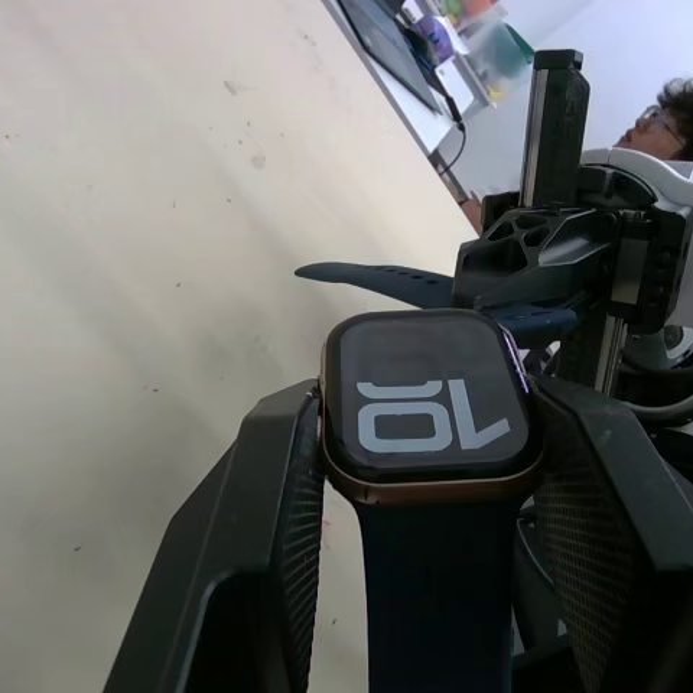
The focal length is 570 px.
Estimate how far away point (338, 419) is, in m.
0.088
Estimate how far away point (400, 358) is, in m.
0.099
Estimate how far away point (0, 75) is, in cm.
18.2
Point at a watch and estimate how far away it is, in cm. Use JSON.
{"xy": [430, 436], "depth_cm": 8.6}
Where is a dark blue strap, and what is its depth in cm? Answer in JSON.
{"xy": [436, 559], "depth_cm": 8.7}
